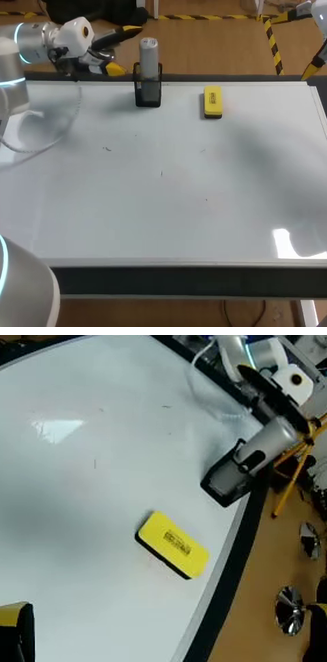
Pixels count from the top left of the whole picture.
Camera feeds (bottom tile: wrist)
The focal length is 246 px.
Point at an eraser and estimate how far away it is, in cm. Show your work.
Position in the image: (173, 544)
Edge pixels: (143, 521), (204, 572)
Apparent size = √((204 - 143)² + (572 - 521)²) = 80 px
True size ≈ 11.7 cm
Depth = focal length · true size / apparent size = 246 · 11.7 / 80 = 36.0 cm
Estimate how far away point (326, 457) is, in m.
2.294
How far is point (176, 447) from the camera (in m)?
0.483
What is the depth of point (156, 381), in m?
0.566
